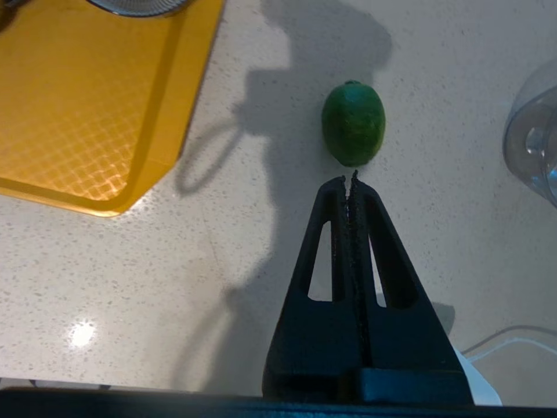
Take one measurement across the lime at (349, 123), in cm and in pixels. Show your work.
Actual size ≈ 6.2 cm
Edge pixels: (321, 123), (385, 123)
Size in the image = 385 - 321 = 64 px
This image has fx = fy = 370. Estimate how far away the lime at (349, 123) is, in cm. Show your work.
Depth = focal length · actual size / size in the image = 370 · 6.2 / 64 = 35.8 cm
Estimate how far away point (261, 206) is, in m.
0.408
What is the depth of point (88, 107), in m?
0.334
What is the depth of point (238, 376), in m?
0.449
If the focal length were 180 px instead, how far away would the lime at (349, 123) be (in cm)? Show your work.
Depth = focal length · actual size / size in the image = 180 · 6.2 / 64 = 17.4 cm
